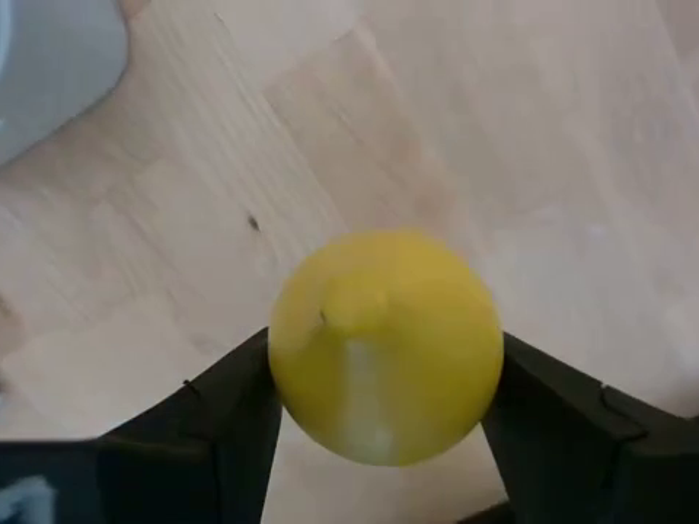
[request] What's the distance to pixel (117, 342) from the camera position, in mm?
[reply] Approximately 216 millimetres.
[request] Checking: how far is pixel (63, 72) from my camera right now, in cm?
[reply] Approximately 13.7 centimetres.
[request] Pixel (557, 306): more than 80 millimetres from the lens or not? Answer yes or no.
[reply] Yes.
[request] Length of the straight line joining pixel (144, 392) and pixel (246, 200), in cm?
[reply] Approximately 11.0 centimetres.
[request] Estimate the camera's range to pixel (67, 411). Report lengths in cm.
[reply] Approximately 22.8 centimetres.
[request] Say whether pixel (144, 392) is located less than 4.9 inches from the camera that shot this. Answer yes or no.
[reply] No.
